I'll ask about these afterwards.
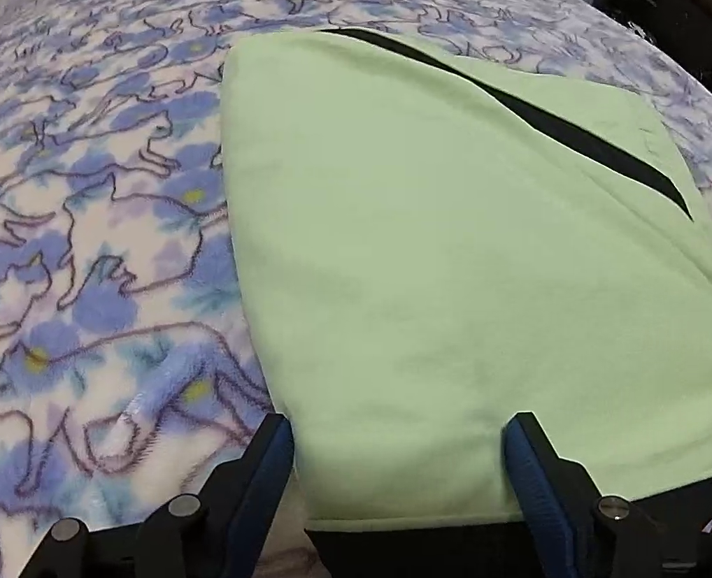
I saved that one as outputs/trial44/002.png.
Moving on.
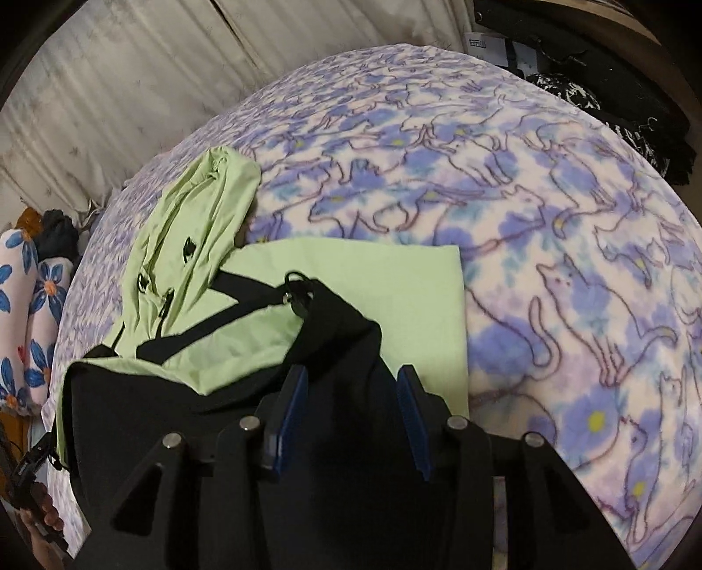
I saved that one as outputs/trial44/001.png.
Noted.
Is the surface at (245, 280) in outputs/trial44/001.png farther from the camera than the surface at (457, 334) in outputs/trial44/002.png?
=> Yes
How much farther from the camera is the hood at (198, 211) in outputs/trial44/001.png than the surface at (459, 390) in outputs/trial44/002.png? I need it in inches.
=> 7.8 inches
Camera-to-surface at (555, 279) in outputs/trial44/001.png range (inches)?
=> 6.0 inches
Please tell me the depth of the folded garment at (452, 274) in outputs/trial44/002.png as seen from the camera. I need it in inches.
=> 5.7 inches
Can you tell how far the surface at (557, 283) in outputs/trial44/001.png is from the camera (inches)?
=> 6.0 inches
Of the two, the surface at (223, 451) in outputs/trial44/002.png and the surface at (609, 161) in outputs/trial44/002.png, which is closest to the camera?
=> The surface at (223, 451) in outputs/trial44/002.png
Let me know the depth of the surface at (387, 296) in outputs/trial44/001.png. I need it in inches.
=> 7.3 inches
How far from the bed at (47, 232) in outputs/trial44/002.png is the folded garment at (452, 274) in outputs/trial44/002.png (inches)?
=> 9.0 inches
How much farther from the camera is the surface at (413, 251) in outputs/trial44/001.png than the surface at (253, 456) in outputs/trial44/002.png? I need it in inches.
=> 4.4 inches
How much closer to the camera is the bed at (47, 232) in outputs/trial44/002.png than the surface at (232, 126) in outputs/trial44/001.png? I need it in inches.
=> 13.4 inches
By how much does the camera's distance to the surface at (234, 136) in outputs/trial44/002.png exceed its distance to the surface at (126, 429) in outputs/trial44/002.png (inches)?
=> 1.7 inches
